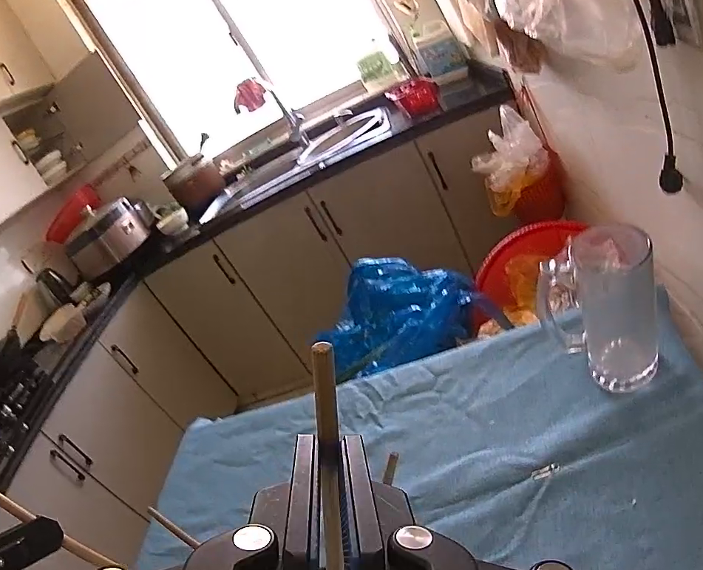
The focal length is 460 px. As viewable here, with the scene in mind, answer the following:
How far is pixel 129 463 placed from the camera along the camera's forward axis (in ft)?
3.916

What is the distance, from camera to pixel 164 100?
1.825m

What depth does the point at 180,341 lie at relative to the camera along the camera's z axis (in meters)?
1.678

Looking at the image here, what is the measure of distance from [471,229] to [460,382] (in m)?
0.999

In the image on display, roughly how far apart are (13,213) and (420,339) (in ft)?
5.018

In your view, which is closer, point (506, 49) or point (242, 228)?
point (506, 49)

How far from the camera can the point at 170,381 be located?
1528 millimetres

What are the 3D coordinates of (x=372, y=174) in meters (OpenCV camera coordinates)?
(0.067, -0.338, 1.361)

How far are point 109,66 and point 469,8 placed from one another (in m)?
1.626

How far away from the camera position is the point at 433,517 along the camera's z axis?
0.385 metres

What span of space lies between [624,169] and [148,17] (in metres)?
1.931

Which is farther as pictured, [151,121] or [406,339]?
[151,121]

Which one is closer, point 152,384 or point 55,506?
point 55,506

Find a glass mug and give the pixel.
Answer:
(618,314)

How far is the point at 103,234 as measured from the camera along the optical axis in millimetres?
1463

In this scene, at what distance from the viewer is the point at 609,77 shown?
22.08 inches

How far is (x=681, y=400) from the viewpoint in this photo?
0.345 m

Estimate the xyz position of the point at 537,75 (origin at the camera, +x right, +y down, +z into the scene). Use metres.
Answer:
(0.428, -0.487, 0.903)
